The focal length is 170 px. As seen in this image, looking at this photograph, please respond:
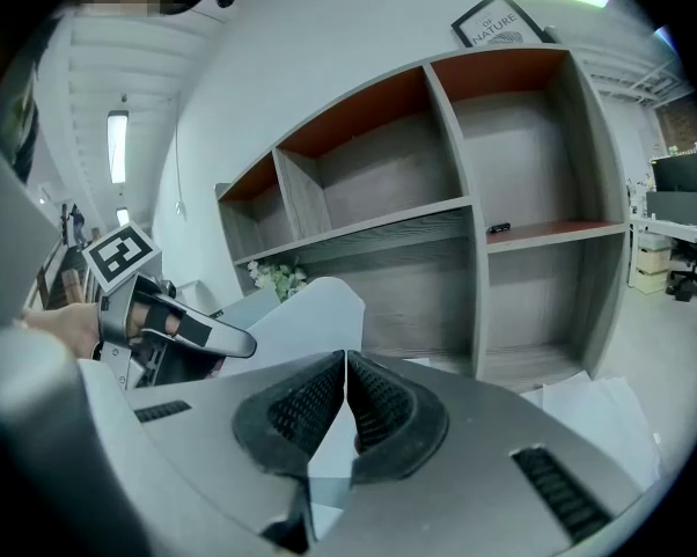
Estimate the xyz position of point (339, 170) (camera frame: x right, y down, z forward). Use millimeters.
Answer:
(-21, -257, 373)

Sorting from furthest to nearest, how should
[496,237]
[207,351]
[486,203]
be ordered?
[486,203] > [496,237] > [207,351]

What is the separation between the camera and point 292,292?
0.42 m

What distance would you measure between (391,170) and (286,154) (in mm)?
229

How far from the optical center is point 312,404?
0.251 feet

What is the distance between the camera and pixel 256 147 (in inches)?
18.33

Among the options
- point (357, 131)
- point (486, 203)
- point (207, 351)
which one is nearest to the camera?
point (207, 351)

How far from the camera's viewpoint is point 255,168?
342mm

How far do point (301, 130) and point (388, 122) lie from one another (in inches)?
7.08

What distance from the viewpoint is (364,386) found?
0.09 meters

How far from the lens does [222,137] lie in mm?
540

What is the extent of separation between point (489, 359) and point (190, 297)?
6.847 ft

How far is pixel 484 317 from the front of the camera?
0.22 meters

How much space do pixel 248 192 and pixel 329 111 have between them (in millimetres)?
379

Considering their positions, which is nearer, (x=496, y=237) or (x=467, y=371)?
(x=496, y=237)

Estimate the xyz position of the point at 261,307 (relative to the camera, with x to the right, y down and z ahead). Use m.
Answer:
(-0.186, 0.063, 0.349)

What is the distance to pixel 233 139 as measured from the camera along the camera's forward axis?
1.677 feet

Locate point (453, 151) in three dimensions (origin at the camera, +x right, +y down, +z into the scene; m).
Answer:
(0.154, -0.185, 0.195)

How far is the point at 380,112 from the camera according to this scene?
0.24 m

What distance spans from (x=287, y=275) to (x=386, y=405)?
43.7 cm

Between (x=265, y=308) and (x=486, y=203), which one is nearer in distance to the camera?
(x=486, y=203)

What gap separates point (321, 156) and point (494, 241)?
41.7 centimetres

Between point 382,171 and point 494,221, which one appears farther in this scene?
point 382,171
